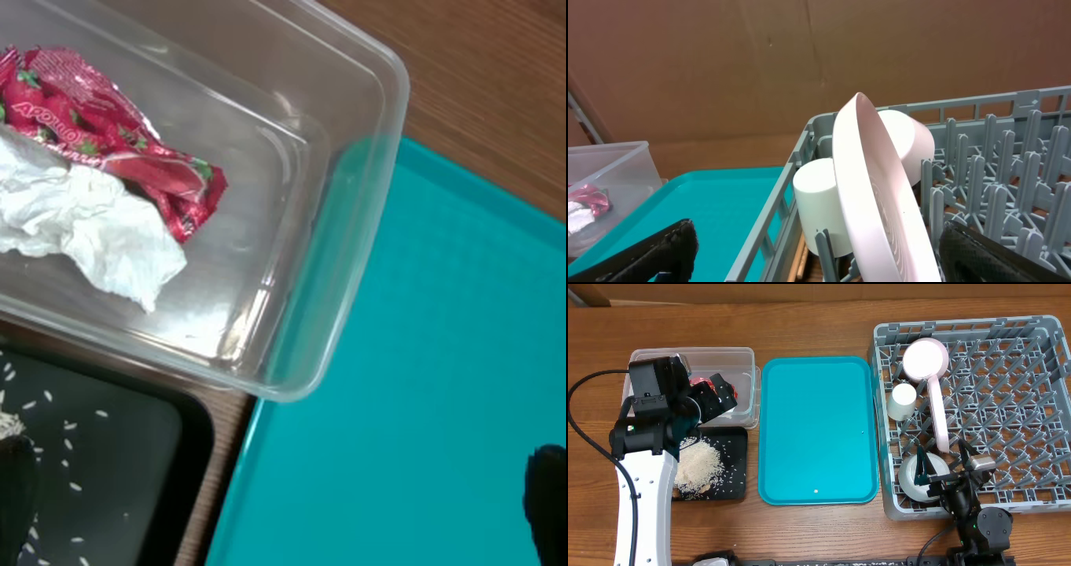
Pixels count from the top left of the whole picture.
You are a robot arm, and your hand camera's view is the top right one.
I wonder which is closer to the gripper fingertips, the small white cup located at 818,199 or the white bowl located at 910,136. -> The small white cup.
